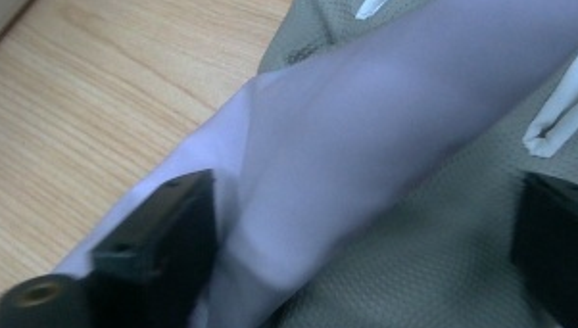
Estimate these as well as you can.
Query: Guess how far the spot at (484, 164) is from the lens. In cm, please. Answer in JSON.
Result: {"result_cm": 9.9}
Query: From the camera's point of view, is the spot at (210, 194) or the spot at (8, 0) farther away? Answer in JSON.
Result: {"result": "spot at (8, 0)"}
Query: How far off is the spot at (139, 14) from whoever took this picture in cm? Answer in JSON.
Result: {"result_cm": 16.0}
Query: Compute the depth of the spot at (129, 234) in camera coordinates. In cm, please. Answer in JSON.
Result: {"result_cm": 6.8}
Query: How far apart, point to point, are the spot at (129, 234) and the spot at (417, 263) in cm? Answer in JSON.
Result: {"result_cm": 5.8}
